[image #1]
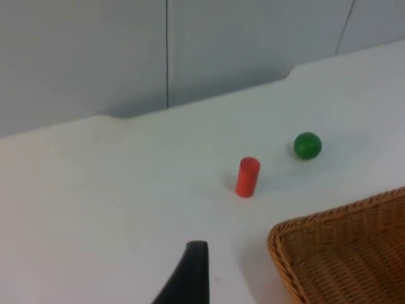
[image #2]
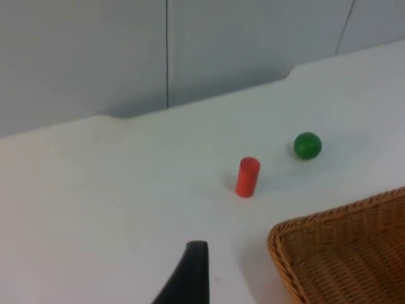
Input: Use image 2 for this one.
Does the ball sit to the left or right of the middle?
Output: right
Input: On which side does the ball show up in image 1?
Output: right
